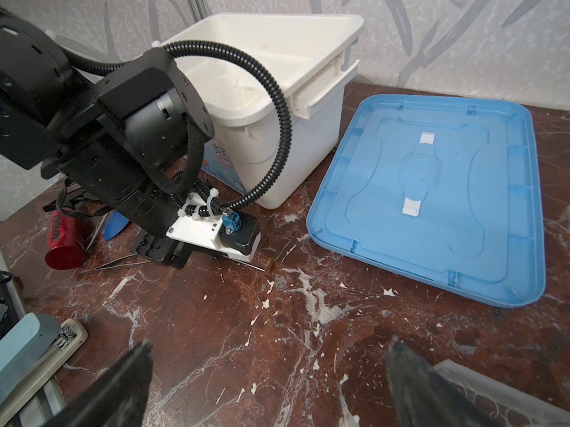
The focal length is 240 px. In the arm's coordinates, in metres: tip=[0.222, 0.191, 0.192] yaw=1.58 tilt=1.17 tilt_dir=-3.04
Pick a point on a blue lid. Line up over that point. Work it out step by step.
Blue lid: pixel (429, 200)
Spot straight below the gripper: (306, 398)
Error right in the image: about 0.187 m
Error up in the image: about 0.196 m
Image right, in the arm's axes = (cos(yaw), sin(yaw)) = (cos(1.58), sin(1.58)) = (-0.009, 1.000)
Image up, in the arm's axes = (-sin(yaw), cos(yaw)) = (-1.000, -0.009)
Move = error right * image right + error up * image up = 0.187 * (-0.009, 1.000) + 0.196 * (-1.000, -0.009) = (-0.198, 0.185) m
Goal = tip + move = (0.222, 0.191) + (-0.198, 0.185) = (0.024, 0.376) m
Length of the move = sqrt((-0.198)^2 + 0.185^2) = 0.271 m
Lined up to begin with (within 0.02 m)? 0.271 >= 0.02, so no
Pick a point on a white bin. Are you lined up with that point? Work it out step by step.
White bin: pixel (300, 46)
Spot straight below the gripper: (306, 398)
Error right in the image: about 0.052 m, after correcting for the viewing angle (in raw pixels, the point is left of the landing spot)
Error up in the image: about 0.415 m
Image right, in the arm's axes = (cos(yaw), sin(yaw)) = (cos(1.58), sin(1.58)) = (-0.009, 1.000)
Image up, in the arm's axes = (-sin(yaw), cos(yaw)) = (-1.000, -0.009)
Move = error right * image right + error up * image up = 0.052 * (-0.009, 1.000) + 0.415 * (-1.000, -0.009) = (-0.415, 0.048) m
Goal = tip + move = (0.222, 0.191) + (-0.415, 0.048) = (-0.193, 0.239) m
Length of the move = sqrt((-0.415)^2 + 0.048^2) = 0.418 m
Lined up (within 0.02 m)? 0.418 >= 0.02, so no
